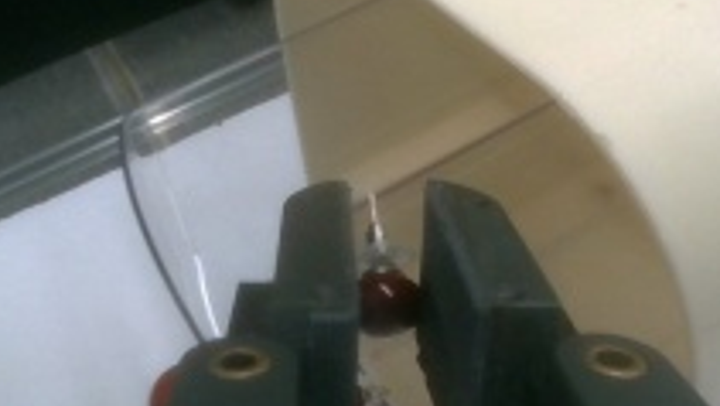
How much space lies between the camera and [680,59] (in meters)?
0.11

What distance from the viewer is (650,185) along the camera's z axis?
0.325 ft

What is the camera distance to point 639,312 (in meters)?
0.30

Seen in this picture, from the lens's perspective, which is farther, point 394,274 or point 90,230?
point 90,230

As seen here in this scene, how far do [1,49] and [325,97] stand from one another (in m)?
1.18

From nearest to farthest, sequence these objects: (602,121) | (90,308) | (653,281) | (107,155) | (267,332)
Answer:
(267,332), (602,121), (653,281), (90,308), (107,155)

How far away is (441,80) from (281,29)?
0.06 metres

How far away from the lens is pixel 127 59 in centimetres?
132.4

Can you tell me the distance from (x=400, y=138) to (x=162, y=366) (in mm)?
151

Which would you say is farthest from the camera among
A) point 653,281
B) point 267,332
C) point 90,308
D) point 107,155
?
point 107,155

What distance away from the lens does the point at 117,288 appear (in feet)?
1.09

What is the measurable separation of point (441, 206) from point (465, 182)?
0.16 m

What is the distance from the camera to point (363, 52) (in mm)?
204

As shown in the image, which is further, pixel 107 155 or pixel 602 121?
pixel 107 155

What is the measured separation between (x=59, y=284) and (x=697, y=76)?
0.30 metres

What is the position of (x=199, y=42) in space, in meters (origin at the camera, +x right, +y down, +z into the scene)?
(-0.296, -0.295, 1.344)

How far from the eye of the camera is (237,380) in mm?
69

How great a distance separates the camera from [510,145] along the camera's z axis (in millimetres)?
268

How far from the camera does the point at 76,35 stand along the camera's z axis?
4.141ft

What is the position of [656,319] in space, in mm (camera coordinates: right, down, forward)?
(115, 45, 295)

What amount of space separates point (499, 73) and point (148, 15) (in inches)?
46.62

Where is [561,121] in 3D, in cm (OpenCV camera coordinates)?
(7.8, -3.2, 29.2)
